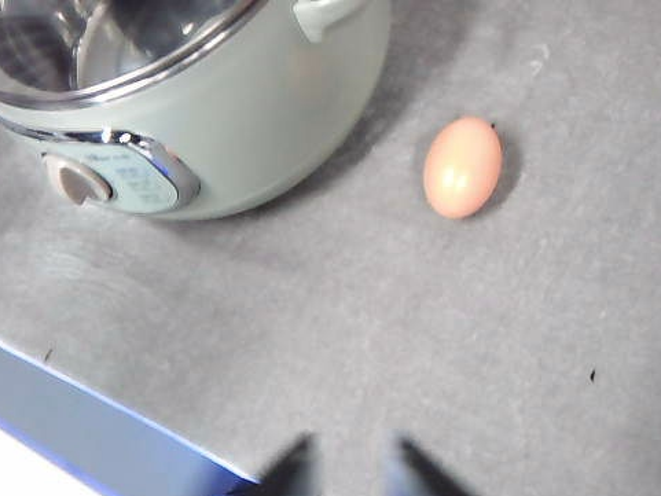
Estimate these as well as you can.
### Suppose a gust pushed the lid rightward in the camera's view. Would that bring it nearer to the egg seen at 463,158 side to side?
yes

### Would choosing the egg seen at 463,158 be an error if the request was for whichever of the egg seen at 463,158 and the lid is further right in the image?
no

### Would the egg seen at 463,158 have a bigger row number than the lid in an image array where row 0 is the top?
yes

